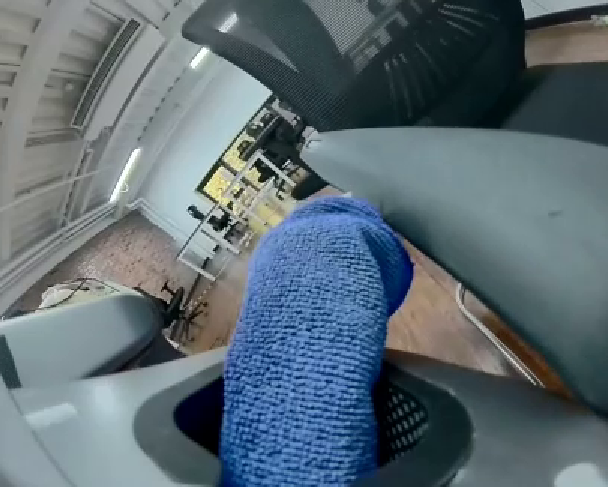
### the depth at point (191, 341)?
260 centimetres

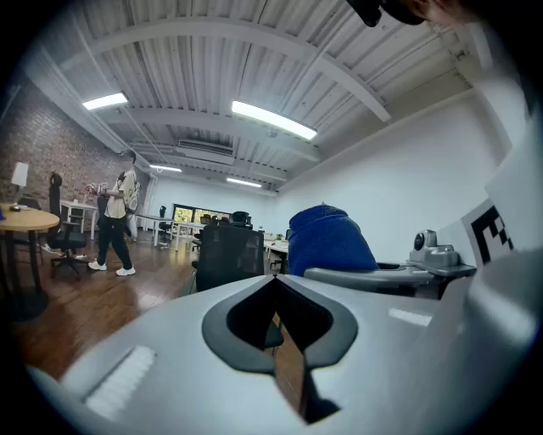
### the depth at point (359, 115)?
158 centimetres

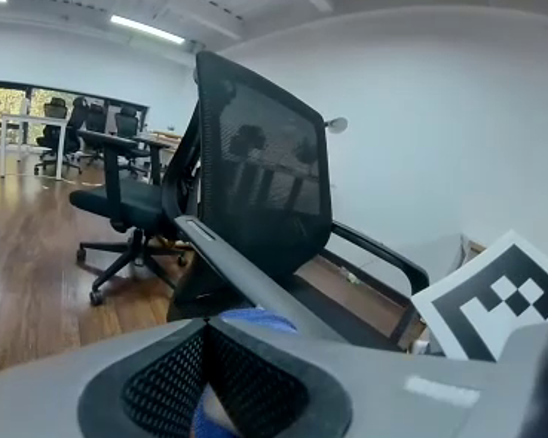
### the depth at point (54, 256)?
84 centimetres

